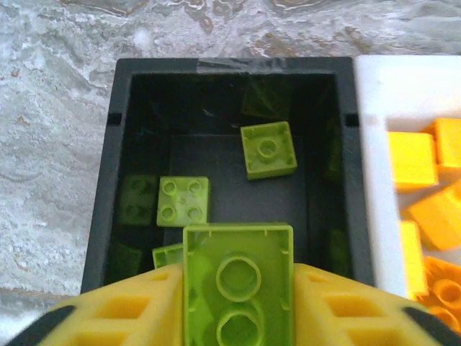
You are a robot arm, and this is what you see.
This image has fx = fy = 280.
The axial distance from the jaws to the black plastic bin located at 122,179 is 4.9 centimeters.
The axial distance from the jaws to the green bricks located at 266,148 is 10.7 centimeters.
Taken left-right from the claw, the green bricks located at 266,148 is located 1.9 centimeters to the right.
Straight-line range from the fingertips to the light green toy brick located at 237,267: 1.1 centimeters.
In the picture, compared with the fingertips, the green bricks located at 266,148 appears higher.
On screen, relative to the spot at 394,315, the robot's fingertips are higher.
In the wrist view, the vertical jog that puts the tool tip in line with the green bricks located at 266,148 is 0.6 centimeters up.
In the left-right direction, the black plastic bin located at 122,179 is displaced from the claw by 5.4 centimeters to the left.
